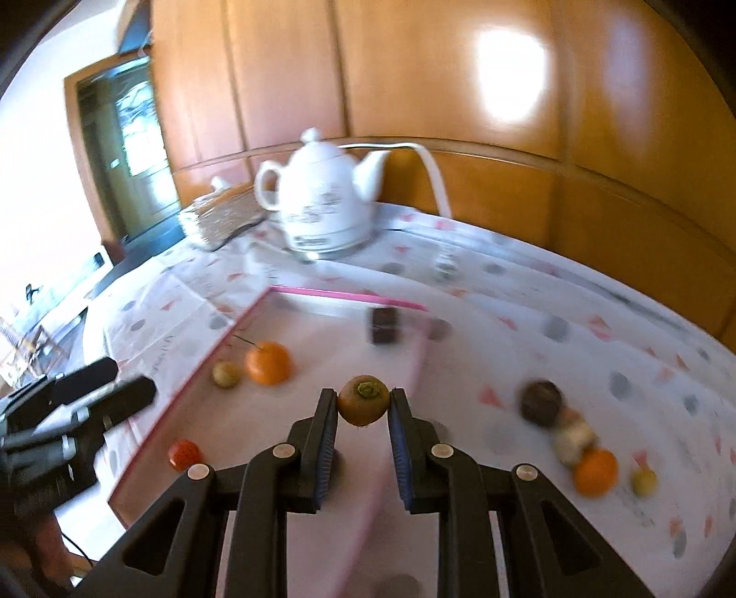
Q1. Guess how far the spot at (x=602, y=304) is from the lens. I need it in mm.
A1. Estimated at 273 mm.

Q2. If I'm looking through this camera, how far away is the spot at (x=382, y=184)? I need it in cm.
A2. Estimated at 47.0 cm.

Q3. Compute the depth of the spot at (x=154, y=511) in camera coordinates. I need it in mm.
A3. Looks like 46 mm.

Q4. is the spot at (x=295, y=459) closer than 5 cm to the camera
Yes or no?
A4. No

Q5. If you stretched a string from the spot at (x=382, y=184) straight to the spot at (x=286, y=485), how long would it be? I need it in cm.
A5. 50.2 cm or so.

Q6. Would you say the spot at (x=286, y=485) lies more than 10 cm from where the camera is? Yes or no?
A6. No

